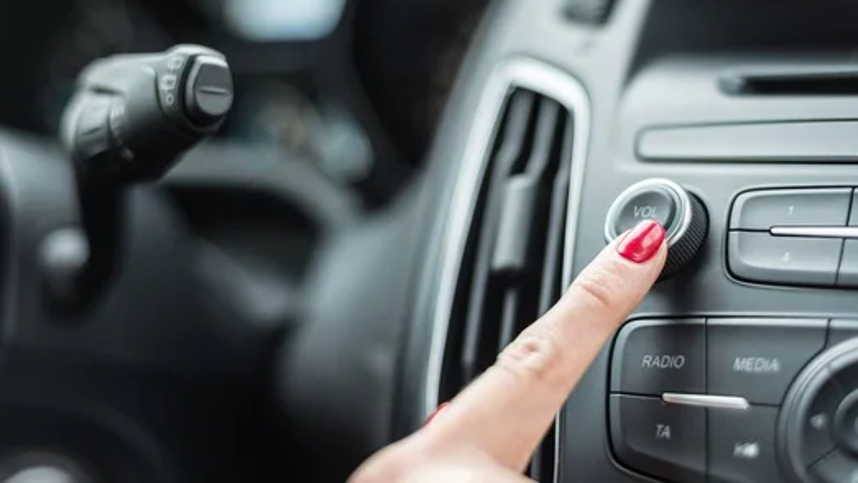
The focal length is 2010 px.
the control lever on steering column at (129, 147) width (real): 1.5 inches
